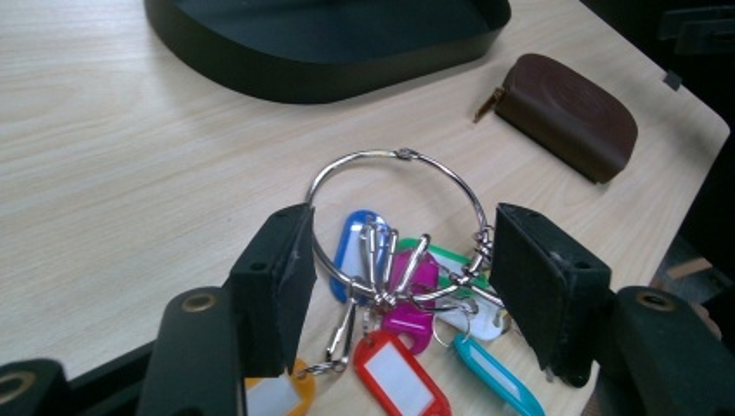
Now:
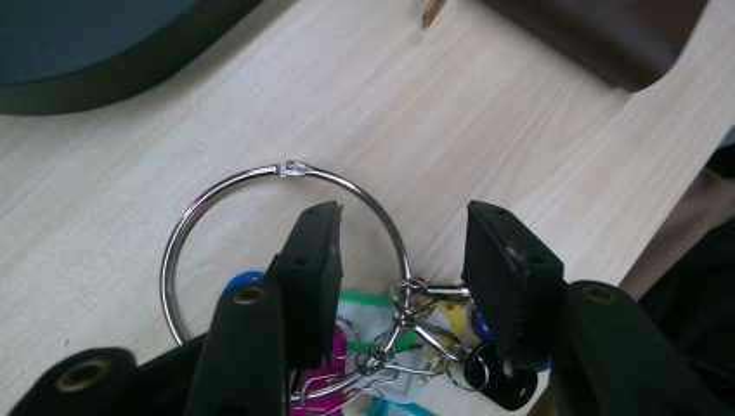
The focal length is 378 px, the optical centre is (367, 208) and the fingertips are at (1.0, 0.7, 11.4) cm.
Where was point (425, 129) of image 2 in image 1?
[479, 170]
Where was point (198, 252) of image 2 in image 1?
[331, 193]
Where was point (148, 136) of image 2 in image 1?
[312, 124]
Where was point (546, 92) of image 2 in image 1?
[551, 174]
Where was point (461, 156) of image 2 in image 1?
[504, 192]
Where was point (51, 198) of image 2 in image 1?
[248, 136]
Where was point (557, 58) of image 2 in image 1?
[554, 158]
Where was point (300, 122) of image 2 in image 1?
[404, 144]
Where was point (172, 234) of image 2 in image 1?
[319, 176]
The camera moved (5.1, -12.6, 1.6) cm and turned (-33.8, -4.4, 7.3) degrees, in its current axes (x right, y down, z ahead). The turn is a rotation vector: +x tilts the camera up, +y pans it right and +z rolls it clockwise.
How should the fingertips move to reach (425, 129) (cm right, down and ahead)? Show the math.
Match in image 1: (479, 170)
Lens distortion: small
With the camera's turn undone = (479, 170) rotated by (33.8, 4.4, -7.3) degrees = (527, -134)
Parallax in y = -134 - 129 = -263 px
Pixels from centre = -134 - 208 = -342 px
Depth = (focal length * move down - pixels from centre * move ahead) / parallax = (378 * (-12.6) - (-342) * 1.6) / (-263) = (-4762.8 - (-547.2)) / (-263) = -4215.6 / (-263) = 16.0 cm
Right of the camera = (x - centre x) * depth / focal length = (425 - 367) * 16.0 / 378 = 2.5 cm
Down from the camera = (y - centre y) * depth / focal length = (129 - 208) * 16.0 / 378 = -3.3 cm
Offset = (right, down, depth) - fingertips = (2.5, -3.3, 16.0) - (1.0, 0.7, 11.4) = (1.5, -4.0, 4.6) cm
Between the fingers? no
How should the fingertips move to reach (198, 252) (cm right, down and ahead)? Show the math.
Match in image 1: (331, 193)
Lens distortion: small
With the camera's turn undone = (331, 193) rotated by (33.8, 4.4, -7.3) degrees = (337, -61)
Parallax in y = -61 - 252 = -313 px
Pixels from centre = -61 - 208 = -269 px
Depth = (focal length * move down - pixels from centre * move ahead) / parallax = (378 * (-12.6) - (-269) * 1.6) / (-313) = (-4762.8 - (-430.4)) / (-313) = -4332.4 / (-313) = 13.8 cm
Right of the camera = (x - centre x) * depth / focal length = (198 - 367) * 13.8 / 378 = -6.2 cm
Down from the camera = (y - centre y) * depth / focal length = (252 - 208) * 13.8 / 378 = 1.6 cm
Offset = (right, down, depth) - fingertips = (-6.2, 1.6, 13.8) - (1.0, 0.7, 11.4) = (-7.2, 0.9, 2.4) cm
Between the fingers? no
